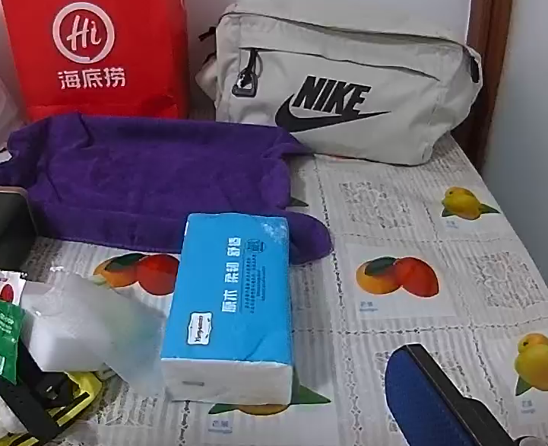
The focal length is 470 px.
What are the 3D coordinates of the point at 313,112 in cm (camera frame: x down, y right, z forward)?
(-13.7, 5.2, 57.5)

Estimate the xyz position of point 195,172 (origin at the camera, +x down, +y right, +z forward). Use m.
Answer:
(-0.061, -0.093, 0.554)

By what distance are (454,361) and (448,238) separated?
0.163m

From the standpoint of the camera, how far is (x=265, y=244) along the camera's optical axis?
379 millimetres

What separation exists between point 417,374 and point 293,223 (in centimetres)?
34.9

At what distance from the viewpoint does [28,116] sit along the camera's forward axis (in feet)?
2.016

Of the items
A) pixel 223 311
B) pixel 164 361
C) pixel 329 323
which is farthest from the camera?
pixel 329 323

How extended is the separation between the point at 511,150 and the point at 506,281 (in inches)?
13.72

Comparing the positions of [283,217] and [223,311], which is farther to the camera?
[283,217]

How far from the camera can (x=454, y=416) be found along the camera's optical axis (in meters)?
0.083

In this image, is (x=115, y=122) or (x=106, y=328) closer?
(x=106, y=328)

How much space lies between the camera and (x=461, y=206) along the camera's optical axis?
0.542m

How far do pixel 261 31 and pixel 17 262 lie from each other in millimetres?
405

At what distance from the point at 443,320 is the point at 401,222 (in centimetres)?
13.9

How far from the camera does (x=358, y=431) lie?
1.029 ft

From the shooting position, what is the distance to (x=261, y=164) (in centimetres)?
55.7

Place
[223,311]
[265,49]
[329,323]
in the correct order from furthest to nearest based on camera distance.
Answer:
[265,49], [329,323], [223,311]

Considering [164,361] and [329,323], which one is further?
[329,323]

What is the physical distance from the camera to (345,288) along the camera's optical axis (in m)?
0.426

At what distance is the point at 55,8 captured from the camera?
0.502m

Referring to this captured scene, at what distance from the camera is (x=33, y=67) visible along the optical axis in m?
0.553

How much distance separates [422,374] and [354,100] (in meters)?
0.507

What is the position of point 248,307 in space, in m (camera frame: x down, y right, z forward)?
(0.059, -0.017, 0.325)
